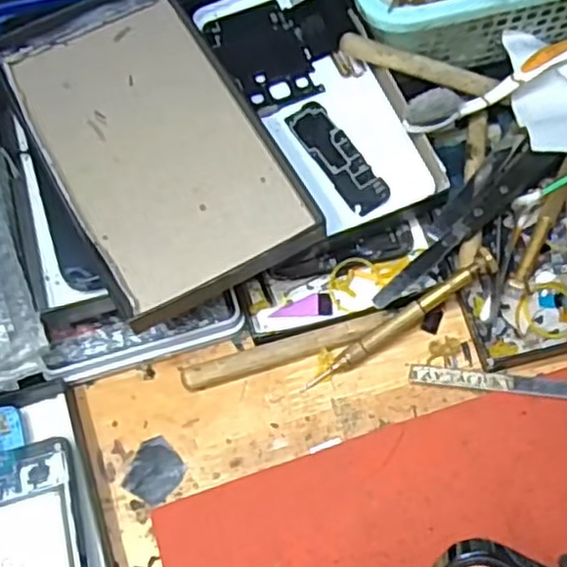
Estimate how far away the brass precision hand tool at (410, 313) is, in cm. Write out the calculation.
Edges: (305, 386), (494, 266)
Physical size parallel to the image plane: about 10.8 cm
Apparent size = sqrt((494 - 305)^2 + (386 - 266)^2) = 224 px
Focal length: about 730 px
Depth = focal length * physical size / apparent size = 730 * 10.8 / 224 = 35.2 cm
